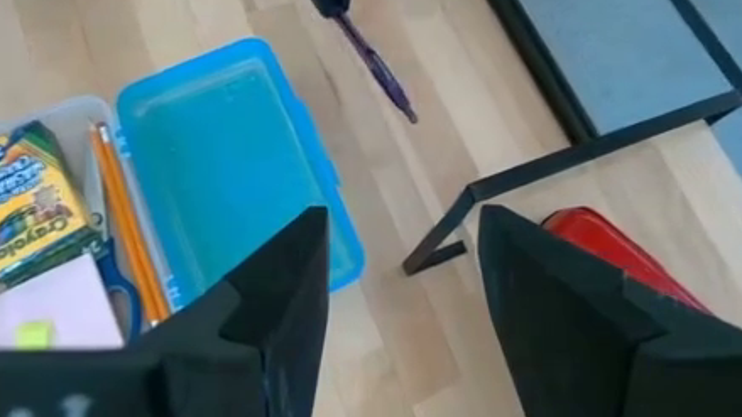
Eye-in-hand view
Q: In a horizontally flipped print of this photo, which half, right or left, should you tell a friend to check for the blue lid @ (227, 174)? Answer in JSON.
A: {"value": "right"}
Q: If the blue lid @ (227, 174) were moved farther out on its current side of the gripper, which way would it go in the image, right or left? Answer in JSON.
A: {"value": "left"}
